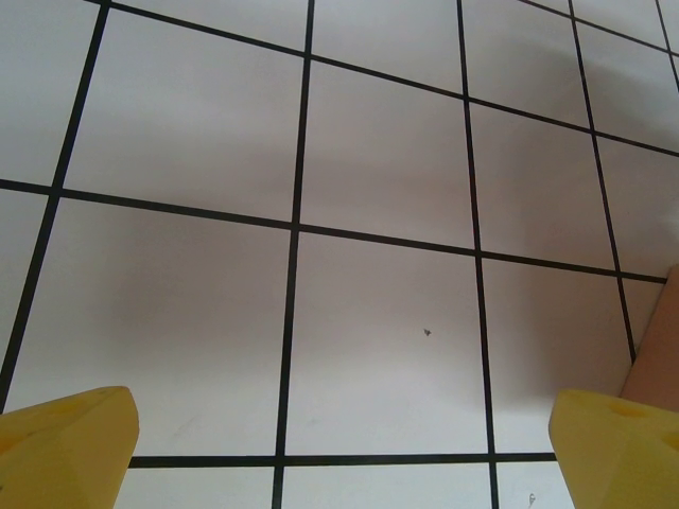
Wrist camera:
Depth estimate for pixel 89,365, please.
Answer: 0.155 meters
Depth estimate for pixel 326,214, please.
Answer: 0.204 meters
Depth estimate for pixel 192,420, please.
Answer: 0.161 meters
Depth estimate for pixel 83,175, please.
Answer: 0.174 meters
Depth estimate for pixel 626,338, please.
Answer: 0.240 meters
Depth estimate for pixel 616,354, please.
Answer: 0.234 meters
Tell me the distance between pixel 616,354 and pixel 134,306.
Answer: 0.250 meters
